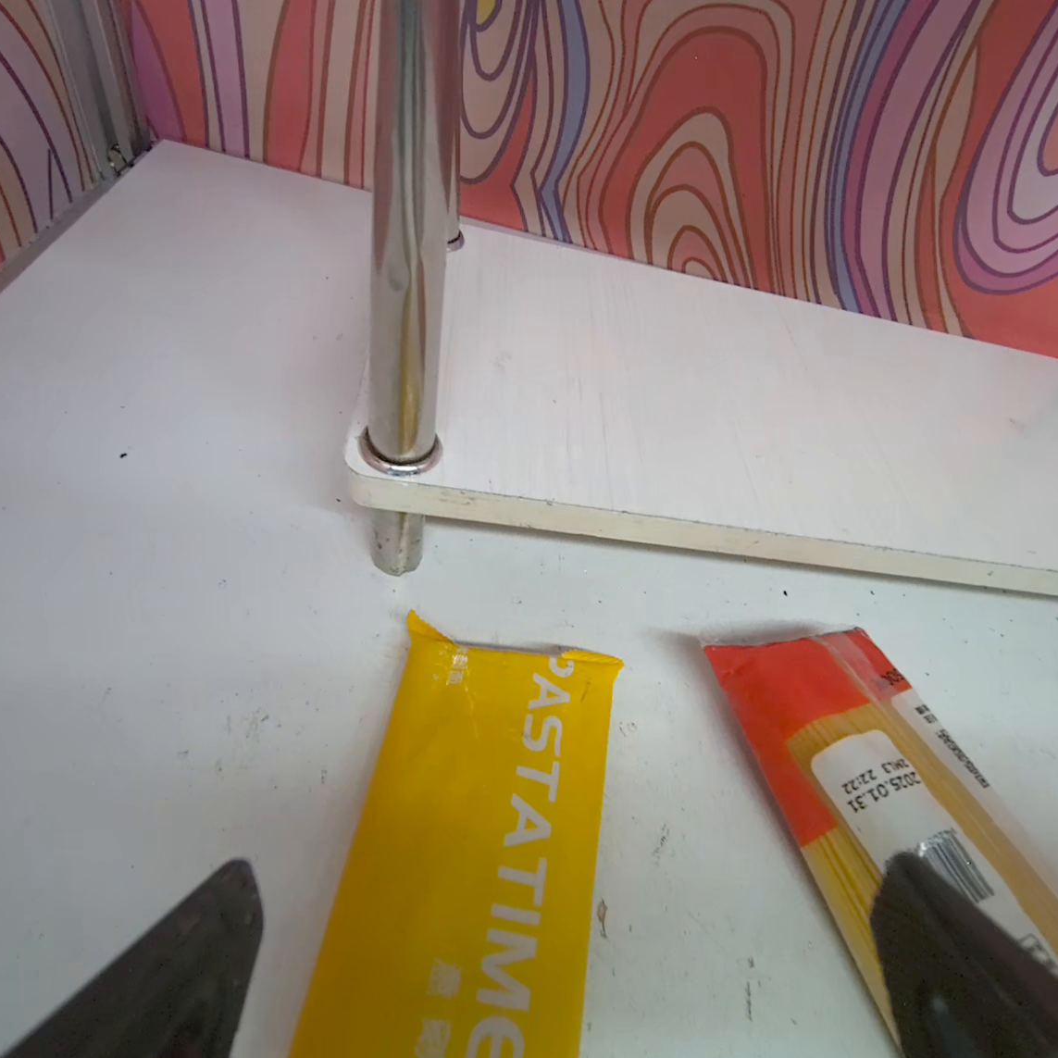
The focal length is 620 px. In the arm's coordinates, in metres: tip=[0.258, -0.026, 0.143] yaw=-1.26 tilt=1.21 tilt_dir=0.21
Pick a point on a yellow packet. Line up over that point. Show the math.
Yellow packet: at (442, 1008)
Where the gripper would land: (459, 1016)
Offset right in the picture ~ -0.005 m
Offset up in the picture ~ 0.002 m
Picture right, in the arm's axes = (cos(yaw), sin(yaw)) = (cos(-1.26), sin(-1.26)) = (0.306, -0.952)
Picture up, in the arm's axes = (-sin(yaw), cos(yaw)) = (0.952, 0.306)
Move = offset right * picture right + offset up * picture up = -0.005 * (0.306, -0.952) + 0.002 * (0.952, 0.306) = (0.000, 0.005) m
Target = tip + move = (0.258, -0.026) + (0.000, 0.005) = (0.258, -0.021) m
Distance to move = sqrt(0.000**2 + 0.005**2) = 0.005 m
Already lined up (within 0.02 m)? 0.005 < 0.02, so yes
